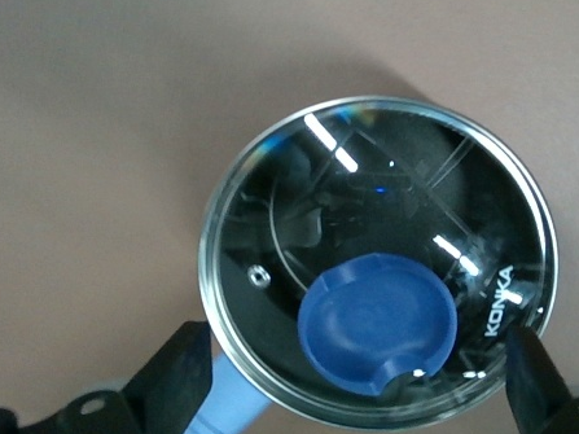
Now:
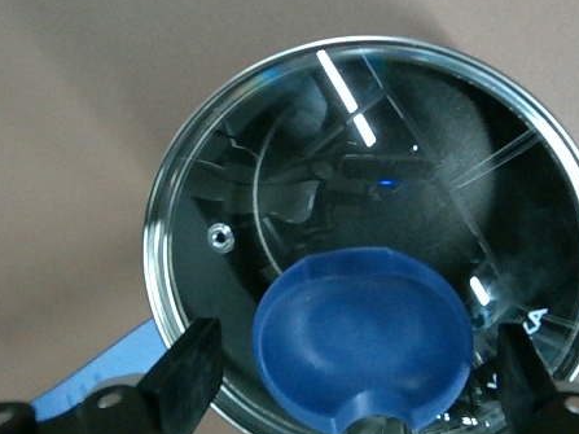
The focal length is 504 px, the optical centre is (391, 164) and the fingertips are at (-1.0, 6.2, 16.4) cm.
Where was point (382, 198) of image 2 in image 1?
[376, 206]
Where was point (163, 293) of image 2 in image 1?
[227, 332]
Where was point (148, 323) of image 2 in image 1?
[222, 359]
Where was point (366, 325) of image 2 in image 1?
[378, 311]
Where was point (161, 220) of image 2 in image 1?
[210, 277]
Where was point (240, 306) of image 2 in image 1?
[285, 325]
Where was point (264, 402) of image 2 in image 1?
[323, 393]
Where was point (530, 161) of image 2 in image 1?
[474, 158]
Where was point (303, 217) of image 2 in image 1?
[316, 240]
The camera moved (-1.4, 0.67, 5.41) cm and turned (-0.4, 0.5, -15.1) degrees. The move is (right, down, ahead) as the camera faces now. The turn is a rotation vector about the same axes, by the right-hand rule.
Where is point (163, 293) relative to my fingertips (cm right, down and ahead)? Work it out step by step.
Same point in image 1: (227, 332)
Lens distortion: small
With the camera's turn undone = (227, 332) rotated by (0.4, -0.5, 15.1) degrees = (185, 280)
Parallax in x = 185 - 163 = 22 px
Pixels from centre = 185 - 391 = -206 px
Depth = (focal length · move right - pixels from centre · move ahead) / parallax = (504 · (-1.4) - (-206) · 5.41) / 22 = (-705.6 - (-1114.46)) / 22 = 408.86 / 22 = 18.6 cm
Right of the camera = (x - centre x) · depth / focal length = (163 - 391) · 18.6 / 504 = -8.4 cm
Down from the camera = (y - centre y) · depth / focal length = (293 - 164) · 18.6 / 504 = 4.8 cm
Offset = (right, down, depth) - fingertips = (-8.4, 4.8, 18.6) - (-1.0, 6.2, 16.4) = (-7.4, -1.4, 2.2) cm
Would the fingertips close on that exact spot? no
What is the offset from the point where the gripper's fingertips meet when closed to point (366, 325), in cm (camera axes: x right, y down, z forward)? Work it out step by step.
Same point in image 1: (378, 311)
Lens distortion: small
With the camera's turn undone = (378, 311) rotated by (0.4, -0.5, 15.1) degrees = (336, 298)
Parallax in x = 336 - 366 = -30 px
Pixels from centre = 336 - 391 = -55 px
Depth = (focal length · move right - pixels from centre · move ahead) / parallax = (504 · (-1.4) - (-55) · 5.41) / (-30) = (-705.6 - (-297.55)) / (-30) = -408.05 / (-30) = 13.6 cm
Right of the camera = (x - centre x) · depth / focal length = (366 - 391) · 13.6 / 504 = -0.7 cm
Down from the camera = (y - centre y) · depth / focal length = (325 - 164) · 13.6 / 504 = 4.3 cm
Offset = (right, down, depth) - fingertips = (-0.7, 4.3, 13.6) - (-1.0, 6.2, 16.4) = (0.3, -1.9, -2.8) cm
Would the fingertips close on that exact spot? no
